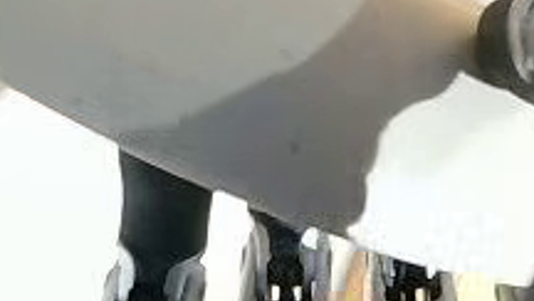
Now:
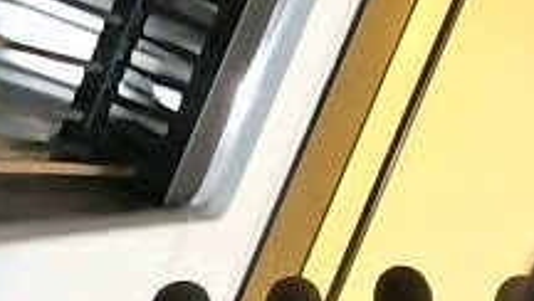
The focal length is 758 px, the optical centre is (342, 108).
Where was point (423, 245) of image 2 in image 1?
out of view
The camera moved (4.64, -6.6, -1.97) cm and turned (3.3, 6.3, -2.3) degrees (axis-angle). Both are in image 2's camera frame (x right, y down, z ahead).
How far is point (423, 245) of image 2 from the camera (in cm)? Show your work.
Same point in image 1: out of view, so can't triangulate
Depth by eye ≈ 52.1 cm
